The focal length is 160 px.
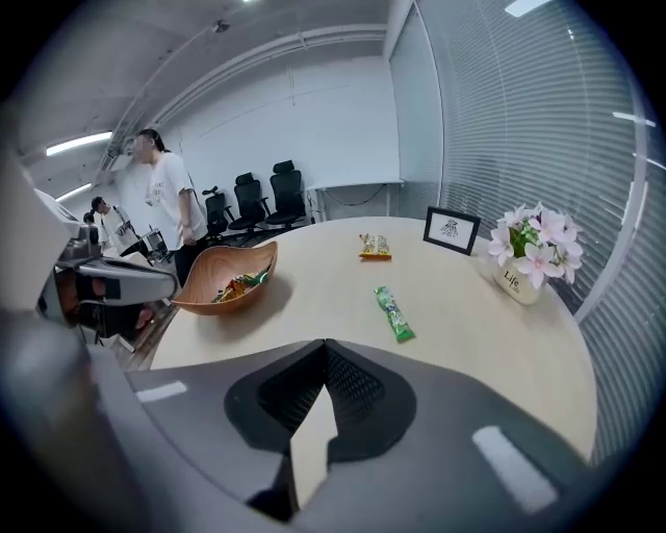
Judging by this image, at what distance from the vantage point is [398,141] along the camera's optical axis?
64.32 inches

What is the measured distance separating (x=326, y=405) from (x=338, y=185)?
2080 mm

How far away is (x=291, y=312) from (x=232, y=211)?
3.121 meters

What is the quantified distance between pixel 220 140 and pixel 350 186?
2413 millimetres

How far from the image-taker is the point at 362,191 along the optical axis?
2029 millimetres

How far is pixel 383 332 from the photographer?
0.228m

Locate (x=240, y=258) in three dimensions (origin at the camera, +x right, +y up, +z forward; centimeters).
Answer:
(-24.4, 1.4, 39.3)

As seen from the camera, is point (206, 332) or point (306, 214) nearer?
point (206, 332)

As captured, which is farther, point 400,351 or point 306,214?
point 306,214

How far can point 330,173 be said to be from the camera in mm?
2066

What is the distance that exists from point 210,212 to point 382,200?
9.672 ft

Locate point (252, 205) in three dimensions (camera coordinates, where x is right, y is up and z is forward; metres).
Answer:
(-1.263, 0.936, 2.296)

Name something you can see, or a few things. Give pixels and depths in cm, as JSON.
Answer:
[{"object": "green packet", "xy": [393, 311], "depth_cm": 24.3}]

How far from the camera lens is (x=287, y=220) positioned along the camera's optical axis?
2.039 meters

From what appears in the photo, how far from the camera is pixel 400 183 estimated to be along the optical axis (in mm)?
1807

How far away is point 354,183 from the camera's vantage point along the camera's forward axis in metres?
1.843

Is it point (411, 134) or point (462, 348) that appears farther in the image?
point (411, 134)

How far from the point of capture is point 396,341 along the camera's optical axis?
21.0 cm
